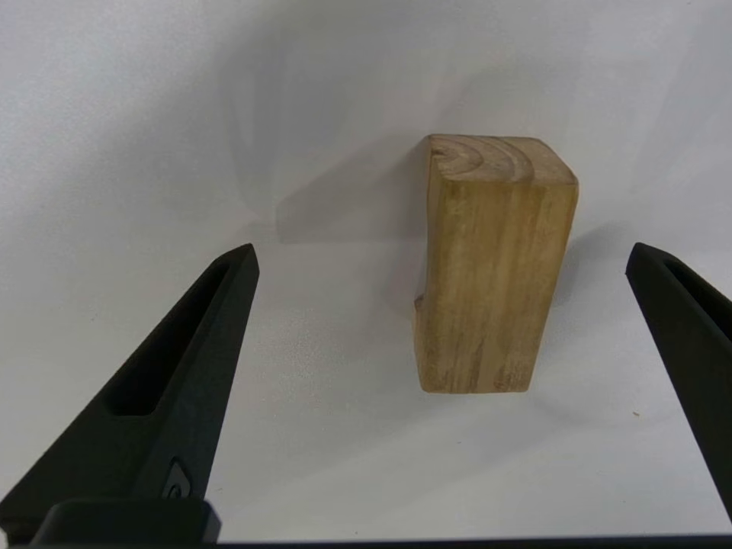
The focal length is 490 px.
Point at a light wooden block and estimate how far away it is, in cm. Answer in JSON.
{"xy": [502, 187], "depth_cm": 9.8}
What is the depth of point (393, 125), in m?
0.122
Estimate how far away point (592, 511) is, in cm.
22.1
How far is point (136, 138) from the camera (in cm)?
12.0
